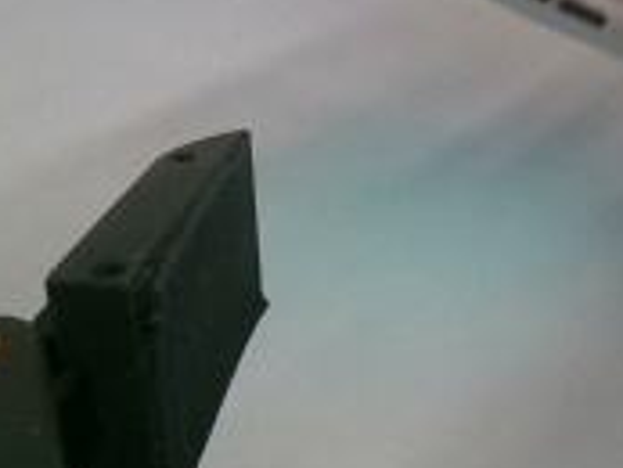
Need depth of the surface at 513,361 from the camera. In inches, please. ~9.0 in
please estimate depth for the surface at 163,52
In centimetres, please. ~22.8 cm
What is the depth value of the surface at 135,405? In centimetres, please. ~7.0 cm
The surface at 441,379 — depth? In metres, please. ~0.219 m
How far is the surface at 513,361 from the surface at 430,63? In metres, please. ~0.104 m
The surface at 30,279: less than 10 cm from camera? no
